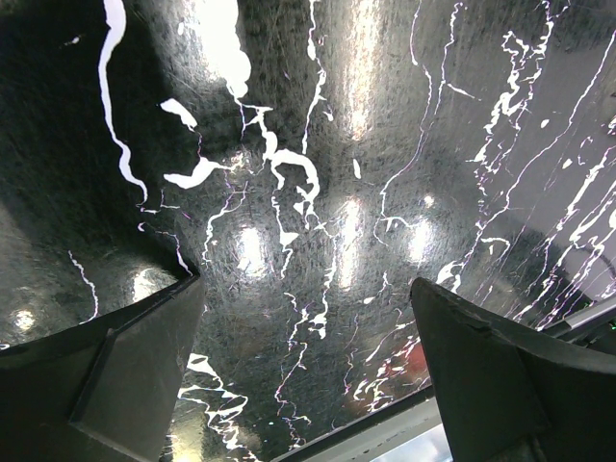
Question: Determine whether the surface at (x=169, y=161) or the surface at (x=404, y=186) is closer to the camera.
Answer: The surface at (x=169, y=161)

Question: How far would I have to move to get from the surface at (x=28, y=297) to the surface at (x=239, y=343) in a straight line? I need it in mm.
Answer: About 95 millimetres

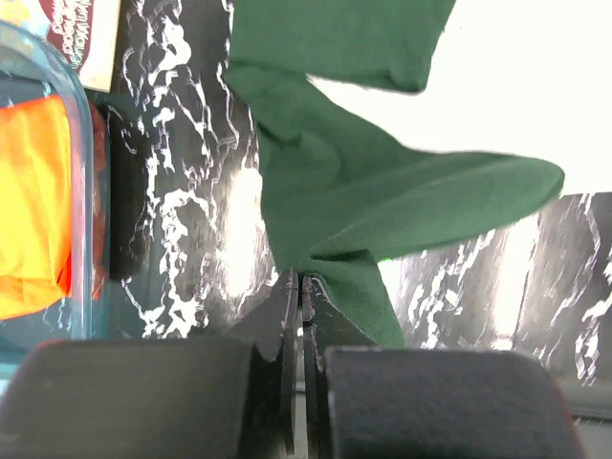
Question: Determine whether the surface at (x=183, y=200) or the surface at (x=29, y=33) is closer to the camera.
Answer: The surface at (x=29, y=33)

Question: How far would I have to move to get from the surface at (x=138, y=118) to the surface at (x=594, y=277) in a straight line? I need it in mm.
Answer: About 462 millimetres

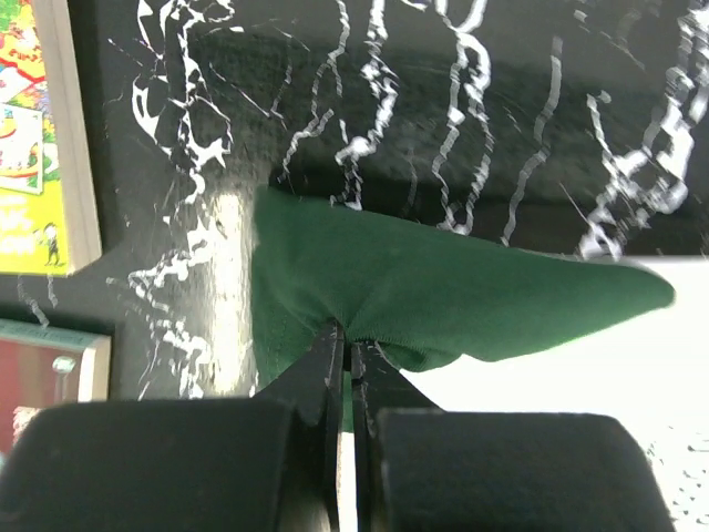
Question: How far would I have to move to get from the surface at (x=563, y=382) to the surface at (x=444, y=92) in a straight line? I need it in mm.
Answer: About 216 millimetres

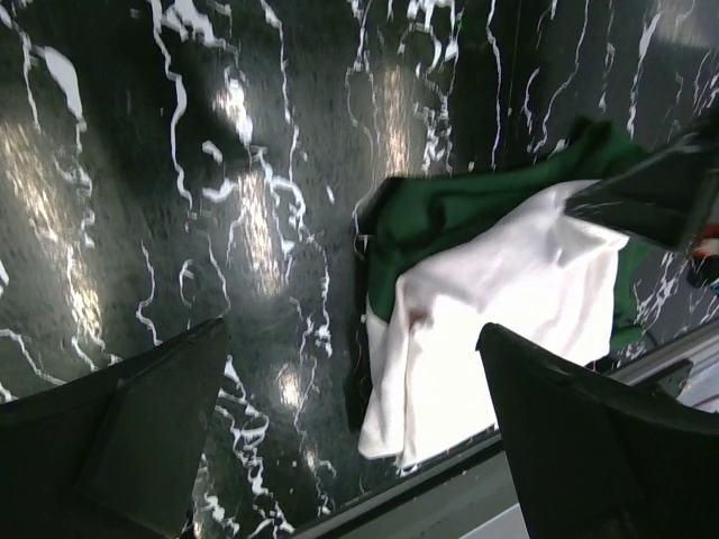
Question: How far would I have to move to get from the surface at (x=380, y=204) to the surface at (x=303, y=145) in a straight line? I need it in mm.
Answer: About 63 millimetres

